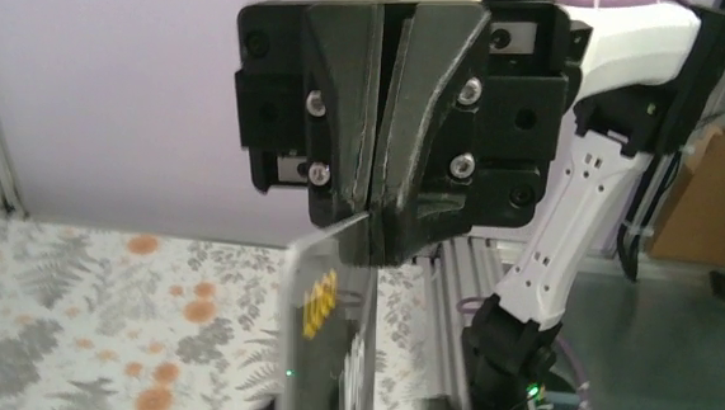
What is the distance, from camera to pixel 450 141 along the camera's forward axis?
0.503 feet

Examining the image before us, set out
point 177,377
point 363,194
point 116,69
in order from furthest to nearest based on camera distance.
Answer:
point 116,69
point 177,377
point 363,194

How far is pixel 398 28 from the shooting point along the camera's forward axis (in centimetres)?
14.8

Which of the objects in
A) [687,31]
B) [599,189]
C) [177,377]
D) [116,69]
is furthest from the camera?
[116,69]

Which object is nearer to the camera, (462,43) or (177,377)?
(462,43)

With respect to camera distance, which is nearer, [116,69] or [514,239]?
[116,69]

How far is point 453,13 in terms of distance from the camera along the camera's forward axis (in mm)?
144

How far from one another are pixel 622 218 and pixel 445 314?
0.339 m

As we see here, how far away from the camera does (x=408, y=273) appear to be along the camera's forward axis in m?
0.836

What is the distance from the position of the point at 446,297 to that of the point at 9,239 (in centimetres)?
65.6

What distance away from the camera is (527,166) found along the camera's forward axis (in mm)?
172

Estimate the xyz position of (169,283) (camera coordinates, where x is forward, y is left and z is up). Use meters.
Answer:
(0.766, 0.272, -0.111)

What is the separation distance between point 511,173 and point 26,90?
84.8 cm

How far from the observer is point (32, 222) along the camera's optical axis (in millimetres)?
844

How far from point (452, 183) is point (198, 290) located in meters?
0.666

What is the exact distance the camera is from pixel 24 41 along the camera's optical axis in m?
0.761

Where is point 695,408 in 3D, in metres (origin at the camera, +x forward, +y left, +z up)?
(0.670, -0.410, -0.251)

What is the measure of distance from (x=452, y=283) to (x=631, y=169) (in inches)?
15.08

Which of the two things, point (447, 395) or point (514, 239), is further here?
point (514, 239)

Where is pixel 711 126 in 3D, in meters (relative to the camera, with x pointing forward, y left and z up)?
(0.804, -0.506, 0.114)

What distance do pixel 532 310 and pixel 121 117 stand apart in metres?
0.642

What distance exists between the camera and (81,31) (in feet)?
2.464

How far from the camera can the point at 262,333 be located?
0.707 meters
